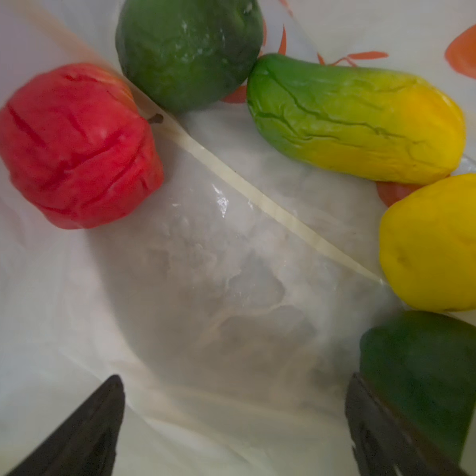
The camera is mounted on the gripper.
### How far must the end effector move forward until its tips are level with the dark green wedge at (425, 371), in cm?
~1.8 centimeters

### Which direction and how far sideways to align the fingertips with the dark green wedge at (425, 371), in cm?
8.6 centimeters right

